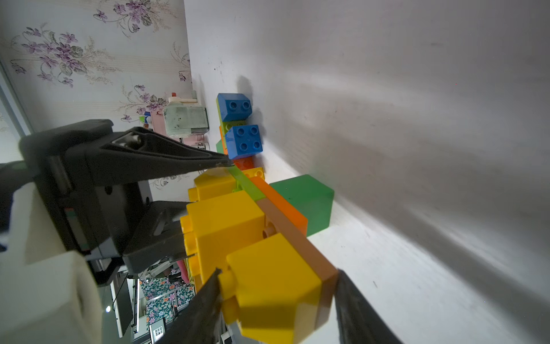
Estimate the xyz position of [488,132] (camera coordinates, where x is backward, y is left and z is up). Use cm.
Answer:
(-7.0, -7.8, 1.3)

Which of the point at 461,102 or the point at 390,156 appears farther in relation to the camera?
the point at 390,156

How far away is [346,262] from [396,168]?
0.078 m

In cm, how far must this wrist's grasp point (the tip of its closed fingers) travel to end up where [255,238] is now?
2.2

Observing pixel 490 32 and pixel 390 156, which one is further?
pixel 390 156

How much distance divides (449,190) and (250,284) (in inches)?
3.59

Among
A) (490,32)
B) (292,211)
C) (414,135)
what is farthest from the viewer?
(292,211)

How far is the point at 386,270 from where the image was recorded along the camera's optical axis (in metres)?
0.116

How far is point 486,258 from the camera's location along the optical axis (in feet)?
0.254

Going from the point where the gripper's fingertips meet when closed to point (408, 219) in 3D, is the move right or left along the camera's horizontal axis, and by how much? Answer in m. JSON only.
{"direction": "right", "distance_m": 0.069}

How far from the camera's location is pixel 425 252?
0.096 metres

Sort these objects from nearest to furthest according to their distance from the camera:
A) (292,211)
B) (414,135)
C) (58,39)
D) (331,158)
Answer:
(414,135) → (292,211) → (331,158) → (58,39)

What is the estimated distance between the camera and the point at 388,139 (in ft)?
0.332

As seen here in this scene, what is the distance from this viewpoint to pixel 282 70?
167 millimetres

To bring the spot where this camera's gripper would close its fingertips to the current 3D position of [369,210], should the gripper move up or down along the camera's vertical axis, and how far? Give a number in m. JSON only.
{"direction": "up", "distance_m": 0.028}

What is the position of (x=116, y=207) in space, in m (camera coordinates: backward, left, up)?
(-0.132, 0.109, -0.024)

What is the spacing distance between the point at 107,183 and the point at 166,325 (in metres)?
2.189

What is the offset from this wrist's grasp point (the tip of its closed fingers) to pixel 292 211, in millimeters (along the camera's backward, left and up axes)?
(-20, -10, 28)

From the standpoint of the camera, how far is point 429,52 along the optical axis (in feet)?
0.264

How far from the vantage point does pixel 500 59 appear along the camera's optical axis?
0.065 metres

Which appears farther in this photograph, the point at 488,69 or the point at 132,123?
the point at 132,123

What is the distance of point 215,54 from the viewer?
314 millimetres

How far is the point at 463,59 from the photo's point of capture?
0.072 metres

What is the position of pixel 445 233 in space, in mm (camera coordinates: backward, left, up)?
(-88, -77, -26)

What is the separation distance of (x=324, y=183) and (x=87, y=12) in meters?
0.683

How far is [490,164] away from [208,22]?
38.3 centimetres

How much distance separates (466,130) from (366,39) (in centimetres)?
6.2
